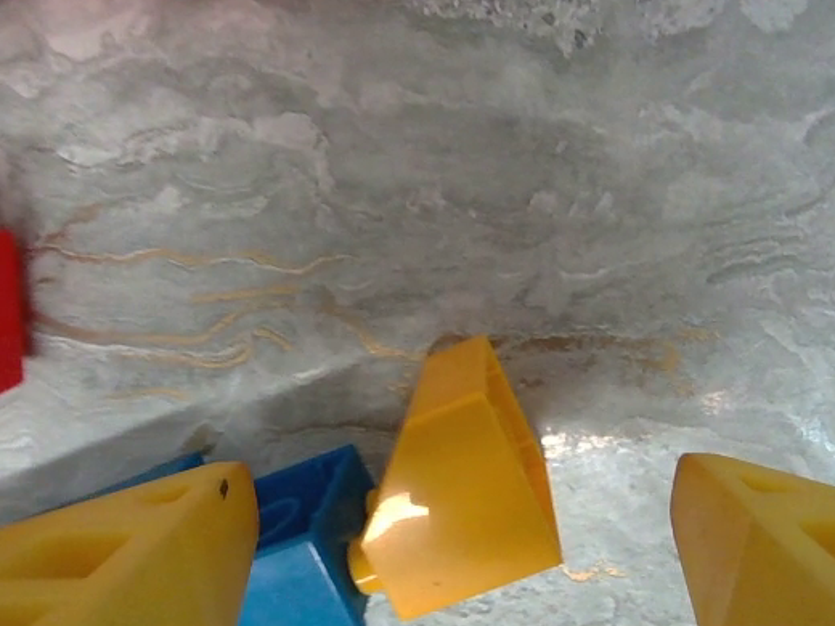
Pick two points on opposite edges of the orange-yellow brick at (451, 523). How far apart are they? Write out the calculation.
True size: about 3.2 cm
Endpoints: (408, 407), (478, 595)
Size in pixels = sqrt((478 - 408)^2 + (595 - 407)^2) = 201 px
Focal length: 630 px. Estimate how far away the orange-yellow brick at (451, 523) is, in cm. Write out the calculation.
Depth = focal length * true size / size in pixels = 630 * 3.2 / 201 = 10.0 cm
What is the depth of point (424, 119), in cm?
11.9
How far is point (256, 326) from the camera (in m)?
0.127
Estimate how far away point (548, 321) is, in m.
0.124
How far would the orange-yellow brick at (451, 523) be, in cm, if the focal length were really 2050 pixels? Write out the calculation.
Depth = focal length * true size / size in pixels = 2050 * 3.2 / 201 = 32.6 cm
